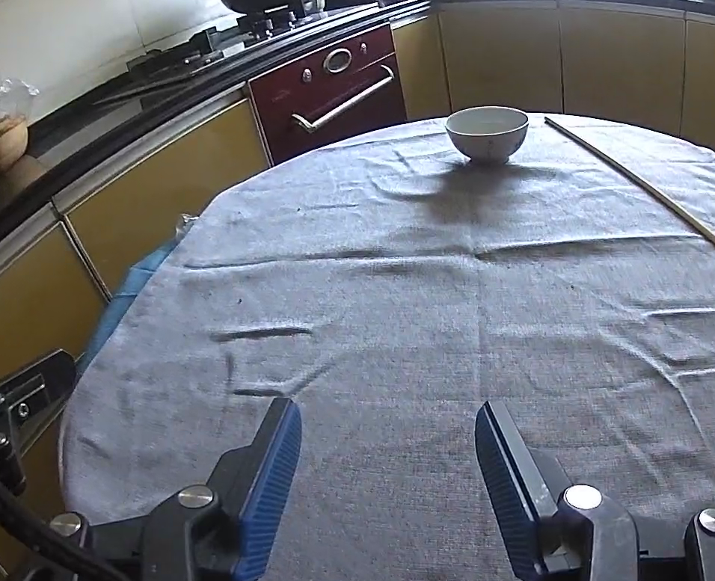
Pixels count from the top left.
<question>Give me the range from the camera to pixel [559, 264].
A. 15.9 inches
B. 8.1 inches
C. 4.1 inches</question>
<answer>A</answer>
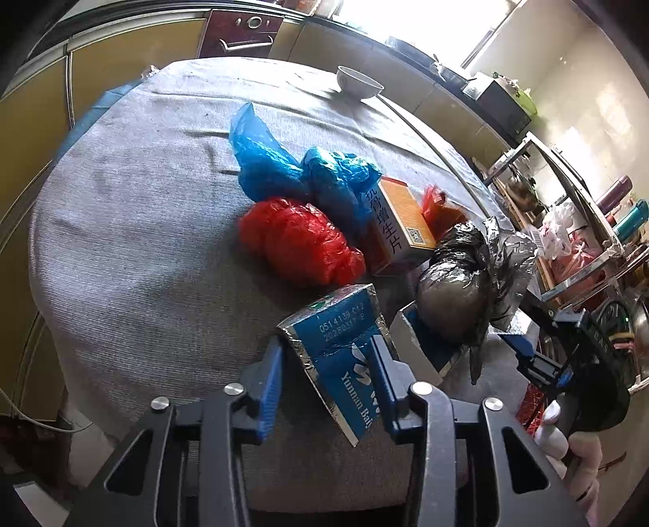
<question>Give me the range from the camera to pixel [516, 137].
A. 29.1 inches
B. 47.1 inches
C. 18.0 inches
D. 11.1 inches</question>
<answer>B</answer>
